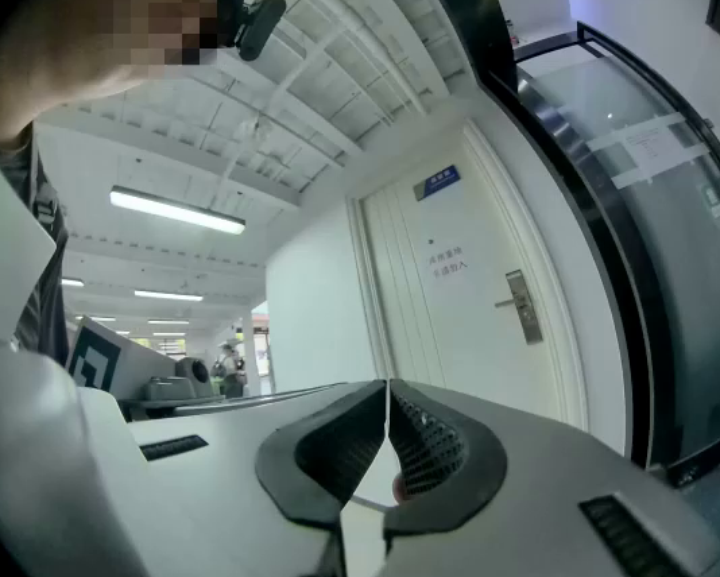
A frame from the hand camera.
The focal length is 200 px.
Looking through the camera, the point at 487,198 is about 0.84 metres away.
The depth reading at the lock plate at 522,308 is 0.69 metres.
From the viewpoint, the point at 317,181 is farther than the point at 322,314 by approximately 0.36 metres.
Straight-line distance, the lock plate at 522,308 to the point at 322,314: 1.13 metres.
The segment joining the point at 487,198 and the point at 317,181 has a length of 1.44 metres.
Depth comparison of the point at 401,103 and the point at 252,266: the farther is the point at 252,266.
